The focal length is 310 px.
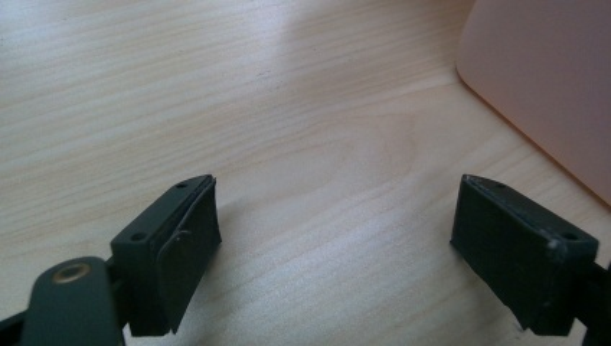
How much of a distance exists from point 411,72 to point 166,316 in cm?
13.2

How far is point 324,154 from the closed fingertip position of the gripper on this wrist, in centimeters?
1.6

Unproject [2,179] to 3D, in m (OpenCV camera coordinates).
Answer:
(-0.111, 0.002, 0.113)

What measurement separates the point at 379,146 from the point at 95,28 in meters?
0.150

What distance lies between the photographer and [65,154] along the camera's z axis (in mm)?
119

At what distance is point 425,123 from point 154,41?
0.430 ft

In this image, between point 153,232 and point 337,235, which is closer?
point 153,232

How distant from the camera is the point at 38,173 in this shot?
0.115 meters

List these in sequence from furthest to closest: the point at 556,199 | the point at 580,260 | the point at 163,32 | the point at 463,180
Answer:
the point at 163,32, the point at 556,199, the point at 463,180, the point at 580,260

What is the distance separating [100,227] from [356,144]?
0.096 meters

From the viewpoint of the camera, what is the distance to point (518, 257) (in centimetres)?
6.8

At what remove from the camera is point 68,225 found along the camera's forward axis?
0.105 m

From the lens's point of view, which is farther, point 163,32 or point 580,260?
point 163,32

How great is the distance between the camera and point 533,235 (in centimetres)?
6.4

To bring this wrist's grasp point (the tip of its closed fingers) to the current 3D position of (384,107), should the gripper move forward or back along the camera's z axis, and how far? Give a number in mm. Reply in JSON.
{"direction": "forward", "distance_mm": 18}

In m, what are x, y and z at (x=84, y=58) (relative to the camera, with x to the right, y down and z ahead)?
(-0.103, -0.053, 0.144)

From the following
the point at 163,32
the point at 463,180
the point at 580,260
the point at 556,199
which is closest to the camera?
the point at 580,260

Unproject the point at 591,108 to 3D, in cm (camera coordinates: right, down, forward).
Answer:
(9.0, -2.0, 9.8)

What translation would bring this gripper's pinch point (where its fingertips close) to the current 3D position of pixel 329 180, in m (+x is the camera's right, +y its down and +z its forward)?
(-0.001, -0.005, 0.001)

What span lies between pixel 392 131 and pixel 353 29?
0.064 meters

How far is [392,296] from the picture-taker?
0.314ft

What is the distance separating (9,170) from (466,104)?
18.1cm

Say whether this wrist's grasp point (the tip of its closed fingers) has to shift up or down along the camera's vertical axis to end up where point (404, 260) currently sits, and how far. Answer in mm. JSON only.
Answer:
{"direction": "down", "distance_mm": 21}

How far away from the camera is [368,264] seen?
0.100m

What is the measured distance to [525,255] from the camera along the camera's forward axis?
6.6 centimetres

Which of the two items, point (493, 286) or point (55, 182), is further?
point (55, 182)

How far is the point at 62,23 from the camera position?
0.509 ft
